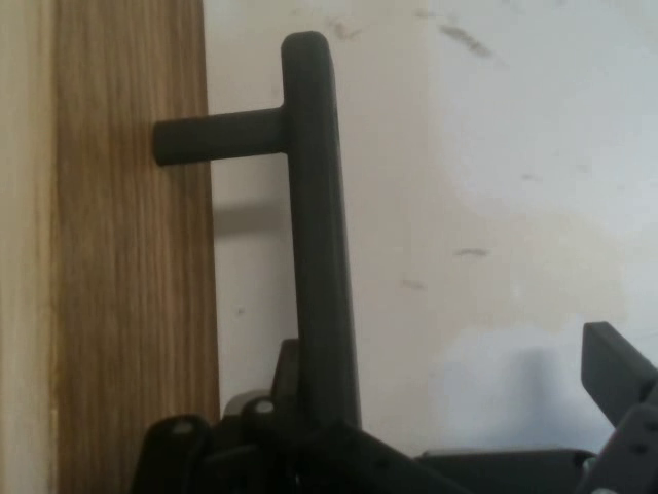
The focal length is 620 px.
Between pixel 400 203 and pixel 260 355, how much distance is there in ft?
0.265

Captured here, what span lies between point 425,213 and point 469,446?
0.087 metres

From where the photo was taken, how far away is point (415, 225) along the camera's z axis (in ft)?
0.793

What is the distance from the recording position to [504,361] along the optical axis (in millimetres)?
228

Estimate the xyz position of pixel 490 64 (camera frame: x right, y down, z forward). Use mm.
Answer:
(64, -73, 249)

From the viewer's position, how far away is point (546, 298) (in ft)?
0.753

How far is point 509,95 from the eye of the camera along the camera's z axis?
246 mm

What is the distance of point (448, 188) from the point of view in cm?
24.3

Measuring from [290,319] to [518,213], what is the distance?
9.6 centimetres

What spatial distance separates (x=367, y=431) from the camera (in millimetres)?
230

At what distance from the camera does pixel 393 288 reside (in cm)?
23.9

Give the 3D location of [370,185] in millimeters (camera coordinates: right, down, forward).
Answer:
(16, -24, 247)

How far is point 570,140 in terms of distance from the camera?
239mm

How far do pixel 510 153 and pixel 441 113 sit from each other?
31 mm

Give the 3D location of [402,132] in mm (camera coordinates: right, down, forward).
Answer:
(29, -46, 250)

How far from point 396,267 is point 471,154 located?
0.174ft

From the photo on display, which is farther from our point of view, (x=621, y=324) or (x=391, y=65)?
(x=391, y=65)

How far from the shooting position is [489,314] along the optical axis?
232 millimetres

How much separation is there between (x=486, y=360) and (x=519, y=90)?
10.6cm

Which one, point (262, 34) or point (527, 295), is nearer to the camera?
point (527, 295)

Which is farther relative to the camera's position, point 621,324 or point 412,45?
point 412,45
